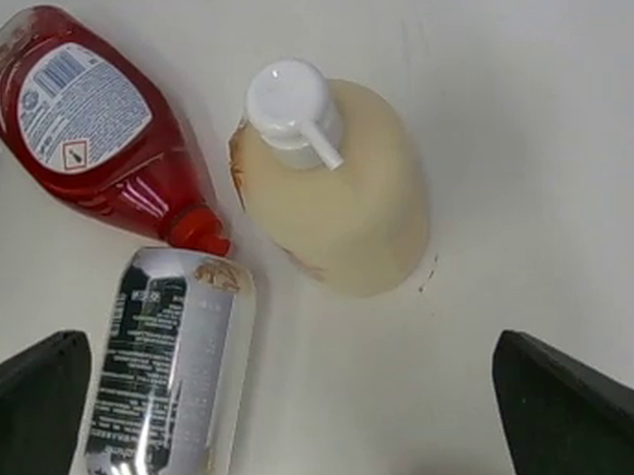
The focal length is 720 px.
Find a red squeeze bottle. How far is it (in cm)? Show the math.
Position in the image: (78, 115)
Endpoints: (57, 198), (161, 94)
Size in pixels = √((161 − 57)² + (198 − 94)²) = 147 px
Actual size ≈ 8.7 cm
Distance = focal length × actual size / size in pixels = 720 × 8.7 / 147 = 42.6 cm
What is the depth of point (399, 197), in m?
0.302
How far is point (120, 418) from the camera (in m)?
0.346
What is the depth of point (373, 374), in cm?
38.7
